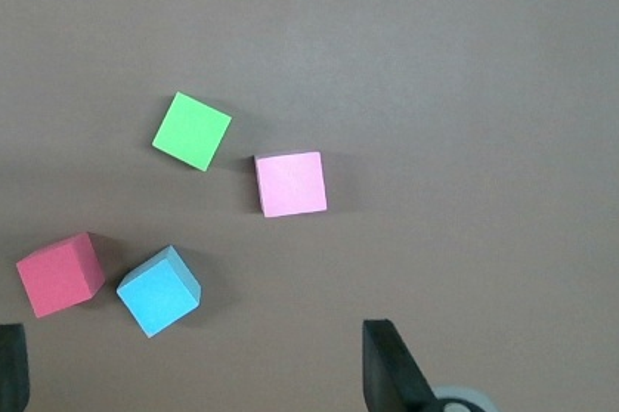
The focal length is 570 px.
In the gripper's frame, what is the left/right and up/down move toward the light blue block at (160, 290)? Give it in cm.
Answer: left 6cm and down 15cm
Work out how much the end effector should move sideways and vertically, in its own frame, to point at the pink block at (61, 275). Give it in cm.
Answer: left 16cm and down 14cm
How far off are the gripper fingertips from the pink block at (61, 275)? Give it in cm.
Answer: 44cm
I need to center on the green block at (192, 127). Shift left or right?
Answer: left
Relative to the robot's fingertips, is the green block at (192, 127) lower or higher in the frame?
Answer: higher
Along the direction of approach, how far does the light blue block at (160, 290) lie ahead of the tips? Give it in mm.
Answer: 387mm
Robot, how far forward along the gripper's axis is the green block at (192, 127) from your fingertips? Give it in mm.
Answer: 404mm
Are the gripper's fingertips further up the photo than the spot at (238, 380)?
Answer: yes
